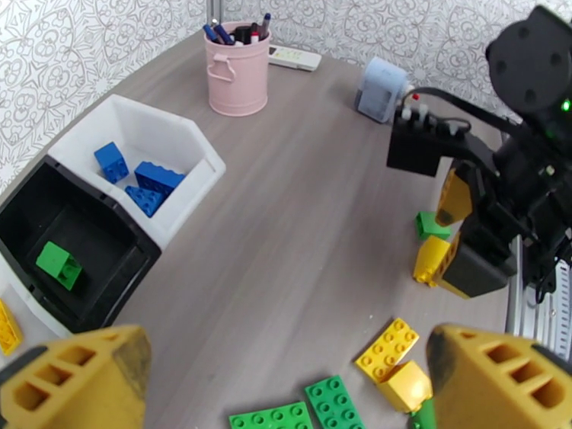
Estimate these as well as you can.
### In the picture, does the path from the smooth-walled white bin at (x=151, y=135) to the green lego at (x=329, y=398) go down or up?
Down.

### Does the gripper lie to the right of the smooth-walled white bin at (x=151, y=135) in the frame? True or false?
True.

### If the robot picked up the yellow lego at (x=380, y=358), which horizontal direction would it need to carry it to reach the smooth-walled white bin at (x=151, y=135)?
Left.

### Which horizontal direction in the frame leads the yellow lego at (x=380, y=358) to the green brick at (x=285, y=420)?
Left.

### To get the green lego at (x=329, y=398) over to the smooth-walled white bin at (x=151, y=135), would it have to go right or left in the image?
Left.

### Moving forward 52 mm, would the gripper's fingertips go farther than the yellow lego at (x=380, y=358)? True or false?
False.

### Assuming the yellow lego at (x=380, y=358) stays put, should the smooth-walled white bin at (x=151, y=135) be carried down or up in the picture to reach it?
Down.

